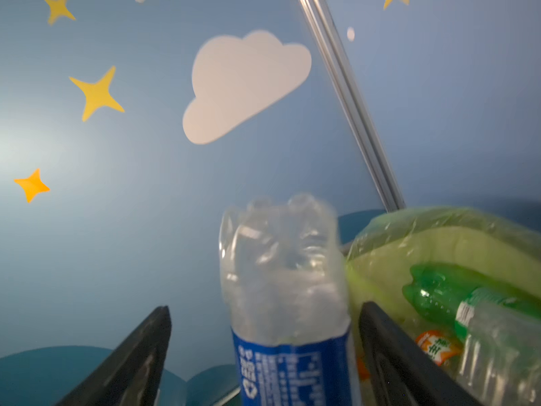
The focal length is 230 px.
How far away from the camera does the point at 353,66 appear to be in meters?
0.459

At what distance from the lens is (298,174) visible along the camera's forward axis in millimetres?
521

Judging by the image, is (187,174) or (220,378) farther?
(220,378)

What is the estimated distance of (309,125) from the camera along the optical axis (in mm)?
497

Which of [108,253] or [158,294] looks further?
[158,294]

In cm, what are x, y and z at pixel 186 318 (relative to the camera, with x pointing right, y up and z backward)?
(-20.2, -25.7, -55.7)

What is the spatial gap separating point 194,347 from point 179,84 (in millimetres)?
573

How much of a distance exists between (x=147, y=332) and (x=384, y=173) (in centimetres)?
58.6

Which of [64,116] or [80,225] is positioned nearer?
[64,116]

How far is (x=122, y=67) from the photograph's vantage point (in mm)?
395

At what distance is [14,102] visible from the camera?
372mm

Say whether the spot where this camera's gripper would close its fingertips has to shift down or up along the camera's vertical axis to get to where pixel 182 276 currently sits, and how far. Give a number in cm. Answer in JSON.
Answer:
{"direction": "down", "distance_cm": 11.2}

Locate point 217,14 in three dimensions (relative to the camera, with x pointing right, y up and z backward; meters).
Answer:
(-0.100, 0.335, -0.403)

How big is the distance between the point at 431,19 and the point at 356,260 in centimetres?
30.6

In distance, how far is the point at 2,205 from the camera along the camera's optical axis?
0.408m

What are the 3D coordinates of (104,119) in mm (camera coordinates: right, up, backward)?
(-318, 151, -411)

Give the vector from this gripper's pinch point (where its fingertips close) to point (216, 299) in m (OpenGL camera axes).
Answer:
(-0.126, -0.172, -0.462)

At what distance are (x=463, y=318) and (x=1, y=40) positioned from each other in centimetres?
74.6

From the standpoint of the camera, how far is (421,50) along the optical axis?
327 millimetres

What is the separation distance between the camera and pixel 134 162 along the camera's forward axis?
442mm

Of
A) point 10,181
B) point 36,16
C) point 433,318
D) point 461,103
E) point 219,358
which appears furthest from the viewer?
point 219,358

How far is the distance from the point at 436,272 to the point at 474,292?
0.135ft

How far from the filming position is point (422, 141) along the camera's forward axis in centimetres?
43.1

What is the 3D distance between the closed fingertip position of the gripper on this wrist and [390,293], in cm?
27.6

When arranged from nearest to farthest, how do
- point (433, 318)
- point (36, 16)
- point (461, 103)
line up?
point (433, 318) → point (461, 103) → point (36, 16)

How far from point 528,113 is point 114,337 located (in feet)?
2.636

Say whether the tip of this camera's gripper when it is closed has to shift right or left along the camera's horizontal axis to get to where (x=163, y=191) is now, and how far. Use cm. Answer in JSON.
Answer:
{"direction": "left", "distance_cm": 22.0}
